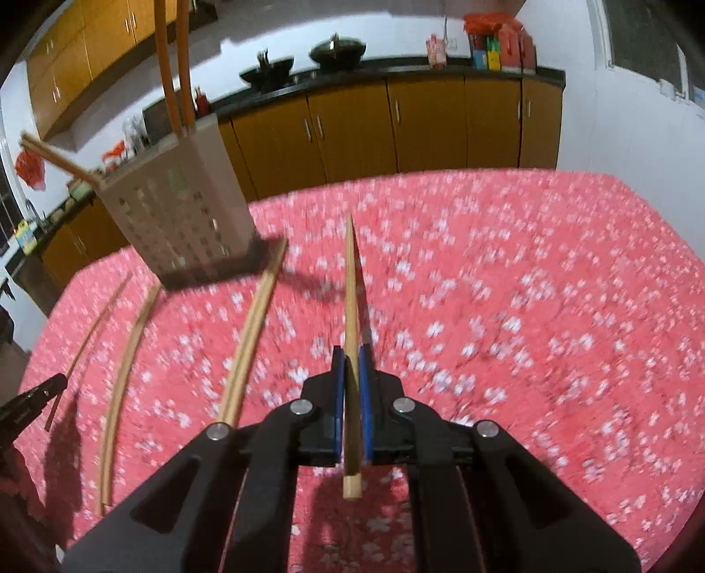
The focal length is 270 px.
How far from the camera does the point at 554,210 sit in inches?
9.78

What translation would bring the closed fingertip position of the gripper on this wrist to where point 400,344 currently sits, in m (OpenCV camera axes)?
(0.030, 0.000, 0.039)

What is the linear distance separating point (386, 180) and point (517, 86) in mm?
1439

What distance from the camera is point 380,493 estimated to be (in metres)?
0.106

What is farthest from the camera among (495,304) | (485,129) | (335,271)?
(485,129)

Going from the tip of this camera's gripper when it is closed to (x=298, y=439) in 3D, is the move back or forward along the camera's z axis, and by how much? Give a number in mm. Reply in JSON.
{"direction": "back", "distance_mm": 65}

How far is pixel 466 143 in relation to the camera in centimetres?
123.0

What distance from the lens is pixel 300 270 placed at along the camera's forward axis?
0.237 m

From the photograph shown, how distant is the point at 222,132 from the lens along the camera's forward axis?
1050 mm

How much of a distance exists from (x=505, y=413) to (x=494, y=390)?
0.63 inches

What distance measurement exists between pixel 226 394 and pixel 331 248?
159 mm

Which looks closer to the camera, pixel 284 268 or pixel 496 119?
pixel 284 268

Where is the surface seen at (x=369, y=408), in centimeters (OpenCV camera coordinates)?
(0.5, 3.5, 7.3)

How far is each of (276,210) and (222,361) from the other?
0.215 metres

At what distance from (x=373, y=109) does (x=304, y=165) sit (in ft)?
1.462

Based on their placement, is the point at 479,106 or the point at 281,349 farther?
the point at 479,106

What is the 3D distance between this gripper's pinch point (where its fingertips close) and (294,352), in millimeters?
63

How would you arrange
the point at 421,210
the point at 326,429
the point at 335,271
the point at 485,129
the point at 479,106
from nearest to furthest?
the point at 326,429 < the point at 335,271 < the point at 421,210 < the point at 479,106 < the point at 485,129

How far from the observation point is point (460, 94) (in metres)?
1.033

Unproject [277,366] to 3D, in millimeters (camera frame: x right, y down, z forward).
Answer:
(-49, 53, 171)

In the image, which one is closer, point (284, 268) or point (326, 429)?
point (326, 429)

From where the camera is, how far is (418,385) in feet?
0.480

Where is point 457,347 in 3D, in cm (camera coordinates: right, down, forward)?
(6.7, 3.8, 15.8)

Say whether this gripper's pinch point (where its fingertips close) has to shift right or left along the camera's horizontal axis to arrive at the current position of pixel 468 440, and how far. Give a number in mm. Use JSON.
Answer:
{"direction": "right", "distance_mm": 31}

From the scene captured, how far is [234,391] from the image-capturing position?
6.25 inches

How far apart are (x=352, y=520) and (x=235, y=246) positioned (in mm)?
227

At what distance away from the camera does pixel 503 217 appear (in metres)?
0.248
